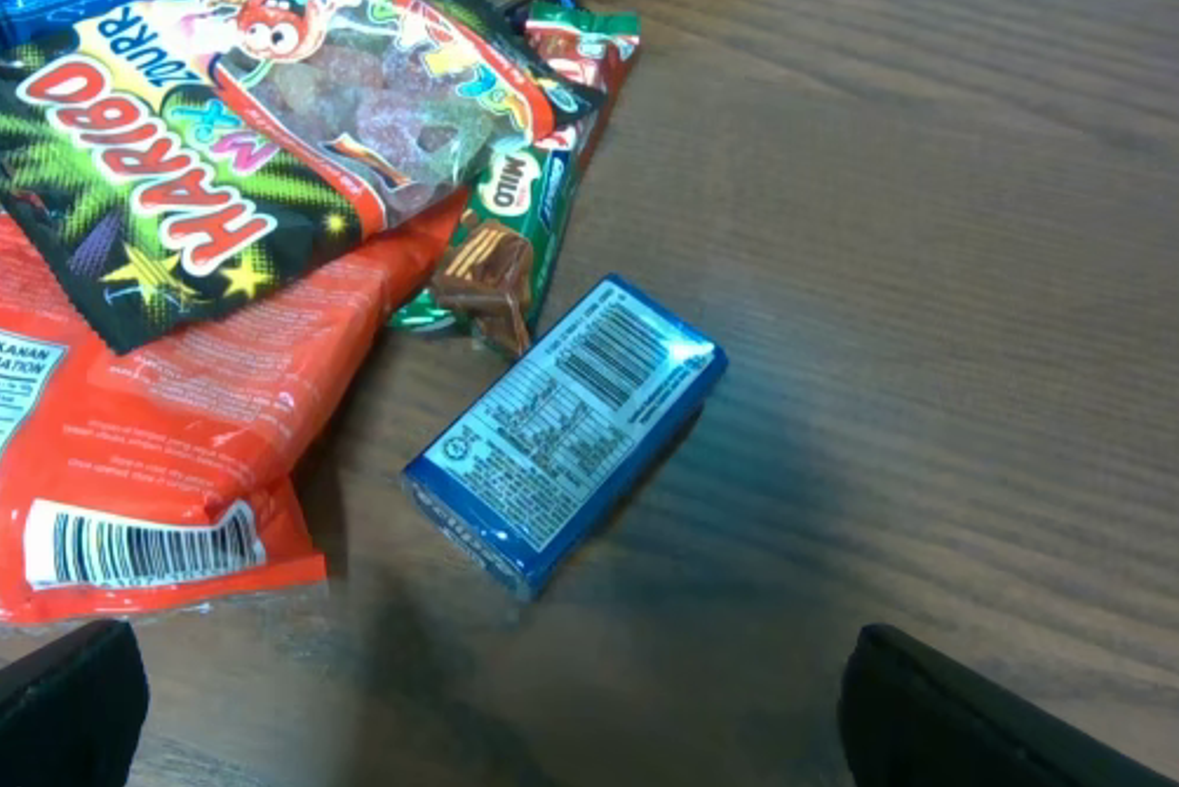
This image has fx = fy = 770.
In a list sorted by increasing x-coordinate, would an object exactly at the image centre come after or before the red bag at x=83, y=440?

after

Which side of centre, left or right, is the only one the part of the Haribo bag at x=177, y=144 is absent from?

right

